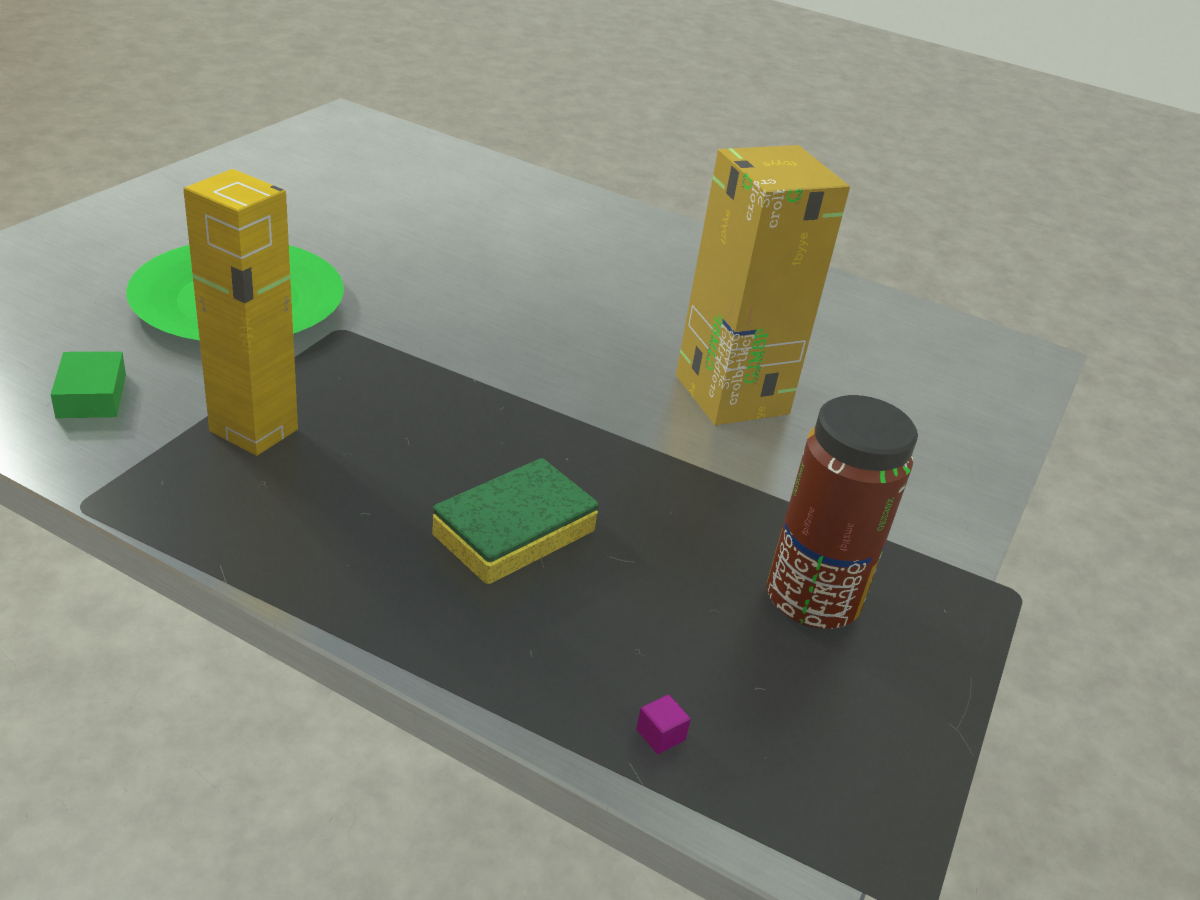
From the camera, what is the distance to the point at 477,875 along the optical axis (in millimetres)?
1483

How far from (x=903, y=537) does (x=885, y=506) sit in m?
0.15

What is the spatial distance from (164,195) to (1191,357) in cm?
258.3

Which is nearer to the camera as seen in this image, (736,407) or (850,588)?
(850,588)

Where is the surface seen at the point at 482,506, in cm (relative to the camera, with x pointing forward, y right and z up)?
(72.2, -7.4, -3.6)

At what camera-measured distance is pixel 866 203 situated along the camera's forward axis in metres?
3.37

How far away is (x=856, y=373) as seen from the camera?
3.127ft

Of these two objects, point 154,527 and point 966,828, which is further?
point 966,828

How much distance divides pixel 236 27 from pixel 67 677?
2941mm

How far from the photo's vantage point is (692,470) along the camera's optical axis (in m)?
0.82

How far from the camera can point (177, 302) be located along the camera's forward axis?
91.0 centimetres

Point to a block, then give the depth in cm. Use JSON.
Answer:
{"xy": [663, 724], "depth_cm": 60.5}

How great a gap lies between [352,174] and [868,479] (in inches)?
28.05

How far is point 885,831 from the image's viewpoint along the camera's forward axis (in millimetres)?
591

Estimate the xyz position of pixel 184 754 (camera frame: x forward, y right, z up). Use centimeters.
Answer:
(157.7, -57.2, -41.9)

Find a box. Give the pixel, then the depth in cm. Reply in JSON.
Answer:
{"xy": [758, 280], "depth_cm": 79.7}

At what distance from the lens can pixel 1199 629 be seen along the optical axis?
2.03m

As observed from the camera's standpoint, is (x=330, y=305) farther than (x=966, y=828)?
No

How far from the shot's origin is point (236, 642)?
1748mm
